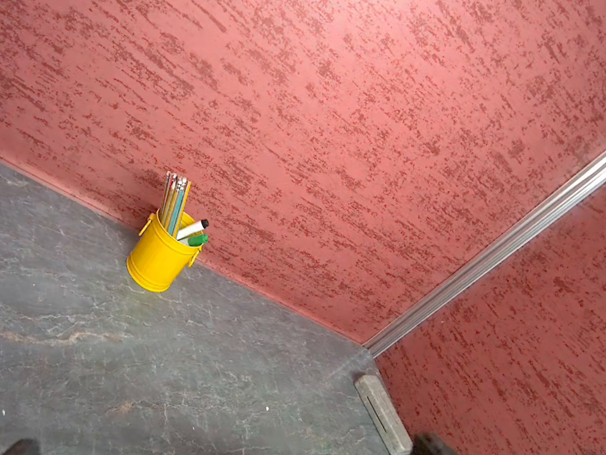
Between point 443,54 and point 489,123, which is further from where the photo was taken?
point 489,123

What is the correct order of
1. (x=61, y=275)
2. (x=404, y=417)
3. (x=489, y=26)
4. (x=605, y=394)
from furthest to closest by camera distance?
1. (x=404, y=417)
2. (x=605, y=394)
3. (x=489, y=26)
4. (x=61, y=275)

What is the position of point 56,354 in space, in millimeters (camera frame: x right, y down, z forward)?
(-315, 152, 425)

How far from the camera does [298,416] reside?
704mm

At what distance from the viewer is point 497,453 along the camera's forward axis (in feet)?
2.846

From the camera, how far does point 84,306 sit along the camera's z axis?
0.505m

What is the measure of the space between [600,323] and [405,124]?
1.720 feet

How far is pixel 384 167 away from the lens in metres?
0.818

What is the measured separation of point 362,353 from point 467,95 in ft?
2.083

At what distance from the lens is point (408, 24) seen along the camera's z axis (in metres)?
0.673

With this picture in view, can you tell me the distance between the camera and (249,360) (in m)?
0.704

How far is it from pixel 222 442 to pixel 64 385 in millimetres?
240

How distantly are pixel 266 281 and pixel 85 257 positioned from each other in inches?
17.38

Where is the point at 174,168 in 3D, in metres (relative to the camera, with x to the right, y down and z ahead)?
(-0.247, -0.105, 0.686)

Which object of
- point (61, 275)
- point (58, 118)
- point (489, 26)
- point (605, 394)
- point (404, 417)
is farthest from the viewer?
point (404, 417)

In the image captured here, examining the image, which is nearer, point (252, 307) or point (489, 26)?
point (489, 26)

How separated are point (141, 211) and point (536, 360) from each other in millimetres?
871

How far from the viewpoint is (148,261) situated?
60.3 centimetres

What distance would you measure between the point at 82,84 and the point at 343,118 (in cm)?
45.8

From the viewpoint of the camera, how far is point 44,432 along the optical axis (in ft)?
1.178

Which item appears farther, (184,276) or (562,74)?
(562,74)

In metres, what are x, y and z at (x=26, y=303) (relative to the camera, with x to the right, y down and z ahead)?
(-0.367, 0.095, 0.436)

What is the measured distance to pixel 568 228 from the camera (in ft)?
3.197
